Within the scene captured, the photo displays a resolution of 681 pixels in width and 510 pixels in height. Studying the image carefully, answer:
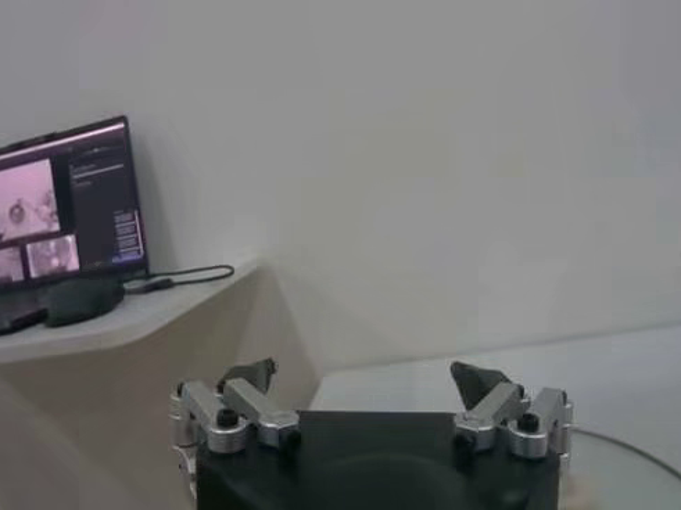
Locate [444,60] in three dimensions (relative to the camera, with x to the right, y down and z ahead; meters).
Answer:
(0.146, -0.273, 0.643)

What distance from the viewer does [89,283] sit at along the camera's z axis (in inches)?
18.29

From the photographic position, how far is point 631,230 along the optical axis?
63.3cm

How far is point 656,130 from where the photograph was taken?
0.612 m

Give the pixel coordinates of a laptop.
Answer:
(40, 208)

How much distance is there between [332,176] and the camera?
689 millimetres

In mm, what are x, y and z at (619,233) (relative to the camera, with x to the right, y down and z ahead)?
(392, -30, 636)

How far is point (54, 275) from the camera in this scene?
720mm

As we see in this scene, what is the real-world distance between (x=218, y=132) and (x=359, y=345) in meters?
0.396

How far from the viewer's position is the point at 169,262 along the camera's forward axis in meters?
0.749

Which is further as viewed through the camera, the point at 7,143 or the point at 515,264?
the point at 7,143

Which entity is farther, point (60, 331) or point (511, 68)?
point (511, 68)

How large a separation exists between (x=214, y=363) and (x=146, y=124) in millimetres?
400

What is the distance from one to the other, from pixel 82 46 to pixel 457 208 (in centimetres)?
63.8

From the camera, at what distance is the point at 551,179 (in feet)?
2.104

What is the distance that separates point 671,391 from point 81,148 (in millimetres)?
858

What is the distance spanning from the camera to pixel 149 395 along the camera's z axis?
785mm
